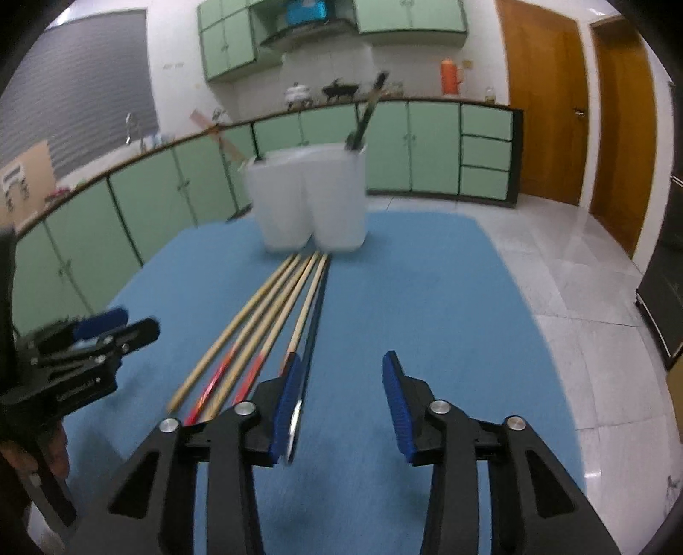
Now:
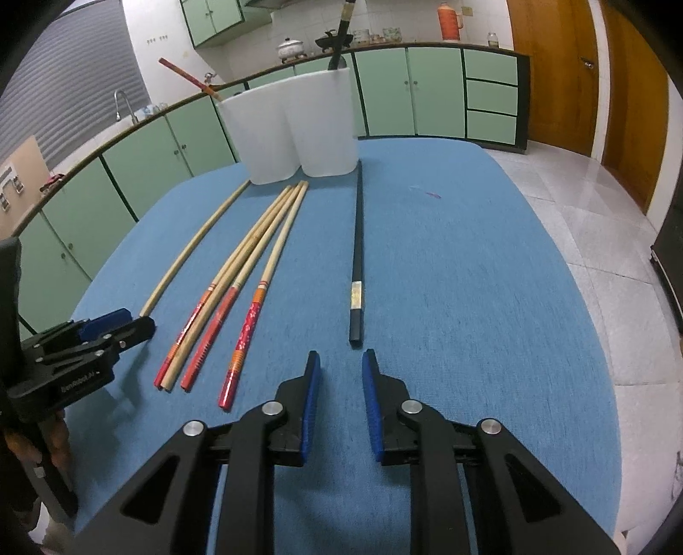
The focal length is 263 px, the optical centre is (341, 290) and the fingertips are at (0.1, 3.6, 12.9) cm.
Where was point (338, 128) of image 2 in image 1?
[353, 206]
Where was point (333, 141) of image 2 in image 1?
[346, 218]
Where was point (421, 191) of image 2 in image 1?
[425, 272]
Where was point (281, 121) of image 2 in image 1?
[299, 194]
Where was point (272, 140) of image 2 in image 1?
[289, 210]
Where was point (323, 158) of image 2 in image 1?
[335, 232]
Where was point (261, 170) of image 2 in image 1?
[276, 237]
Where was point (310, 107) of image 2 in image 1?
[329, 186]
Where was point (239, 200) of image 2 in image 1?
[253, 263]
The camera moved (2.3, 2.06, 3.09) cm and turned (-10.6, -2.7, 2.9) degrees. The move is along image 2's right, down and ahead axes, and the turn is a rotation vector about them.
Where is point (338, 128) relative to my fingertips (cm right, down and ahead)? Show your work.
Same point in image 1: (353, 206)
Lens distortion: large, but it mostly cancels out here
Corrected for the turn = (353, 206) rotated by (10.6, 2.7, -2.9) degrees = (361, 147)
Disparity in x = 361 − 338 = 23 px
Pixels from centre = 361 − 341 = 20 px
Depth = (focal length × move right − pixels from centre × move ahead) ÷ disparity = (263 × 2.3 − 20 × 3.09) ÷ 23 = (604.9 − 61.8) ÷ 23 = 543.1 ÷ 23 = 23.6 cm
Right of the camera ≈ -0.3 cm
Down from the camera ≈ -16.9 cm
From the fingertips = (right, down, depth) − fingertips = (-0.3, -16.9, 23.6) − (0.1, 3.6, 12.9) = (-0.4, -20.5, 10.7) cm
If I closed now, would that point be between the fingertips? no
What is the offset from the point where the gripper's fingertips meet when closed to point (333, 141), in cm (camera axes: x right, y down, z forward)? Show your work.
Same point in image 1: (346, 218)
Lens distortion: too large to triangulate
Depth ≈ 24.5 cm
Right of the camera ≈ -0.9 cm
Down from the camera ≈ -15.7 cm
From the fingertips = (right, down, depth) − fingertips = (-0.9, -15.7, 24.5) − (0.1, 3.6, 12.9) = (-1.0, -19.3, 11.6) cm
If I closed now, would that point be between the fingertips? no
